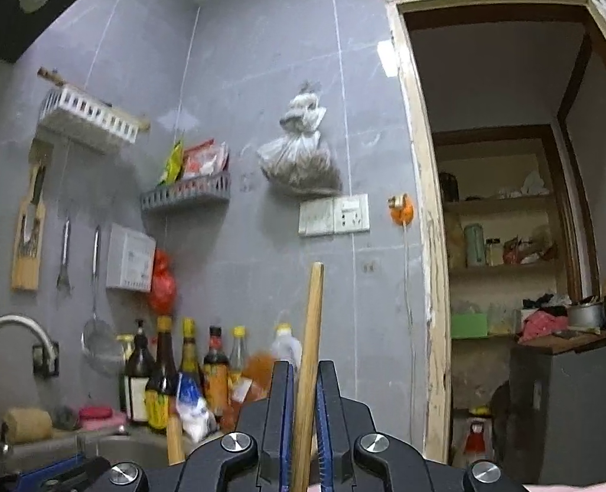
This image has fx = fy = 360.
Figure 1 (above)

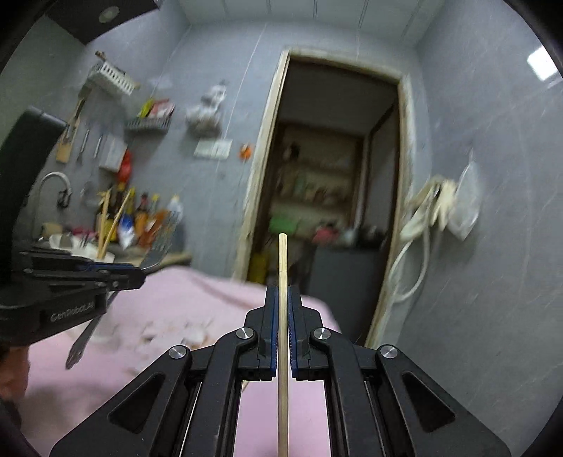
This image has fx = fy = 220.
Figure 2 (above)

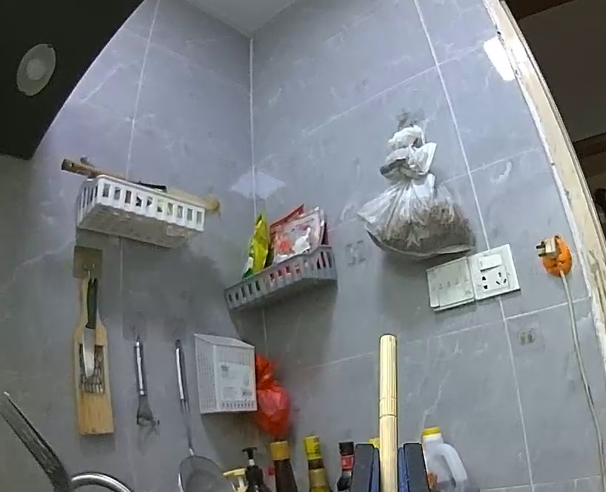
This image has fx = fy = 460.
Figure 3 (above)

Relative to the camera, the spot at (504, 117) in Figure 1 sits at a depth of 187.7 cm.
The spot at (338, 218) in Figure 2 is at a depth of 224.3 cm.
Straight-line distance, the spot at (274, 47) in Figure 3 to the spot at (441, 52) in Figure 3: 63.1 cm.
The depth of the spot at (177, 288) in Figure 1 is 101.3 cm.
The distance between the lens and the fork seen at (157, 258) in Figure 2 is 16.8 cm.
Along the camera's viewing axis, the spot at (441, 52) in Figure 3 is 96.7 cm out.
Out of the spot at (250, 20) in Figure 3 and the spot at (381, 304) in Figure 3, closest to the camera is the spot at (381, 304) in Figure 3.
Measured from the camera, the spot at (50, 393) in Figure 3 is 68.1 cm away.
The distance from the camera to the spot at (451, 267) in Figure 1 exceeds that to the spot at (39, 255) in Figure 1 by 129.1 cm.
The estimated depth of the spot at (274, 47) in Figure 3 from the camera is 140.3 cm.
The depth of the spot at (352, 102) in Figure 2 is 161.8 cm.
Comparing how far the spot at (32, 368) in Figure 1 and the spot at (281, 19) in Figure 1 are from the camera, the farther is the spot at (281, 19) in Figure 1.
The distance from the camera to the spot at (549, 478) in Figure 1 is 79.1 cm.
